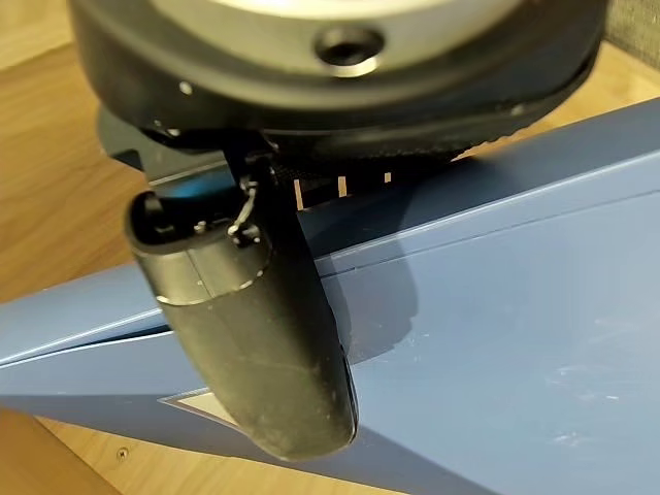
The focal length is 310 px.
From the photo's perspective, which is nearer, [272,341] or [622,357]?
[272,341]

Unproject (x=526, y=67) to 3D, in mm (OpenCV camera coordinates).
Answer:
(31, -29, 48)

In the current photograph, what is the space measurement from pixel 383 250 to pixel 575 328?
67 millimetres

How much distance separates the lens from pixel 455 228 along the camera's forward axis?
0.250 feet

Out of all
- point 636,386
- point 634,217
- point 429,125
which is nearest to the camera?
point 429,125

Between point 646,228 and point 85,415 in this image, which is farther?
point 85,415

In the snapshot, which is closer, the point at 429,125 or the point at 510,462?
the point at 429,125

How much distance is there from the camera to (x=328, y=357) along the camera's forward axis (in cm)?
7.3

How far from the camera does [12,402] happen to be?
0.105 metres

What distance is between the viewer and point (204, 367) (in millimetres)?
68

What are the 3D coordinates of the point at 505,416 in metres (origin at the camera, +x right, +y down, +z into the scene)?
(0.067, 0.060, 0.118)

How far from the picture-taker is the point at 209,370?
6.8 centimetres

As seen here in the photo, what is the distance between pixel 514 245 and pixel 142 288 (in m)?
0.106

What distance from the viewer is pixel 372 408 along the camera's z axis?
0.116 meters

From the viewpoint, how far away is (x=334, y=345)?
7.5 cm

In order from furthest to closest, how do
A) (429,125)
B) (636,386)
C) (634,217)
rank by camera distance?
1. (636,386)
2. (634,217)
3. (429,125)

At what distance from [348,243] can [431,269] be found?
0.078 feet

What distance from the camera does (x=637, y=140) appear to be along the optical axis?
0.071 m

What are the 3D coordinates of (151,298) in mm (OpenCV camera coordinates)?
(-52, 12, 91)

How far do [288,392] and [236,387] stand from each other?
1.2 cm

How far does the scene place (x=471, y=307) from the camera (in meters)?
0.090

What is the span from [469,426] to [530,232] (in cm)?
8.5

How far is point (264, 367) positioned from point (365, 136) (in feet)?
0.167
